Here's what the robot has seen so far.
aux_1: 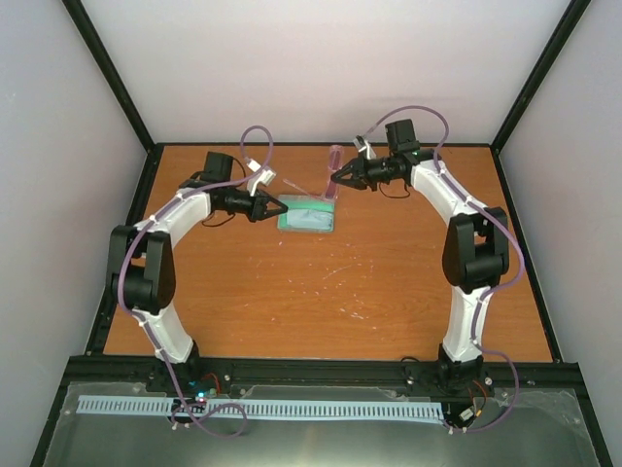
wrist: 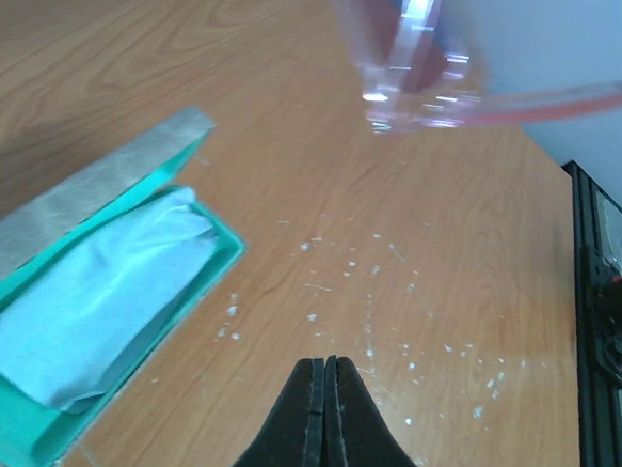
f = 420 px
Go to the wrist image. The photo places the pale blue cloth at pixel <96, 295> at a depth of 223 millimetres.
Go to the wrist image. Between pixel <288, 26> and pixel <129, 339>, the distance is 373 millimetres.
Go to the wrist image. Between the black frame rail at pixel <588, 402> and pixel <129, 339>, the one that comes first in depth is pixel <129, 339>.
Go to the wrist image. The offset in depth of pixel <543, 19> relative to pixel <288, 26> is 153 millimetres.
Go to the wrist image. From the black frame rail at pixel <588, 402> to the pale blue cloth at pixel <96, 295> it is 458 millimetres.
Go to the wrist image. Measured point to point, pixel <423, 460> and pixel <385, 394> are 50 millimetres apart.
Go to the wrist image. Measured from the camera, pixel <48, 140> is 257 millimetres away.
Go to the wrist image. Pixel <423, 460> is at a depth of 287 millimetres.
